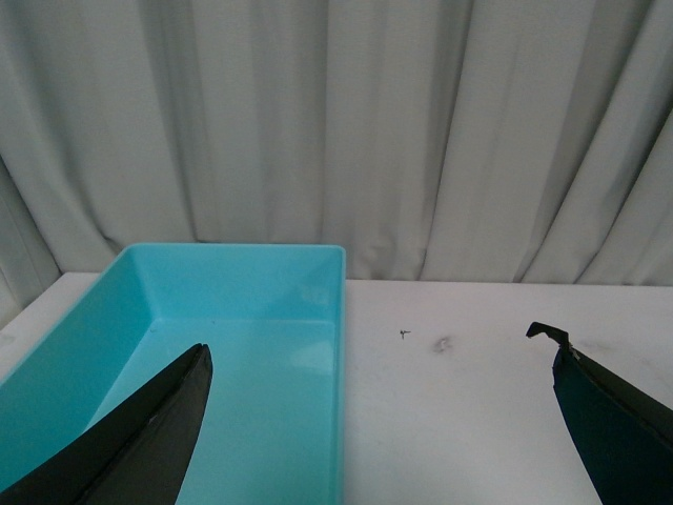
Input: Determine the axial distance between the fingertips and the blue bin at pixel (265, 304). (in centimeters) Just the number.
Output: 33.1
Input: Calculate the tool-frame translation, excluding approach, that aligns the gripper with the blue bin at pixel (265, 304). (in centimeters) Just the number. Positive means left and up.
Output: 9.3, -22.9
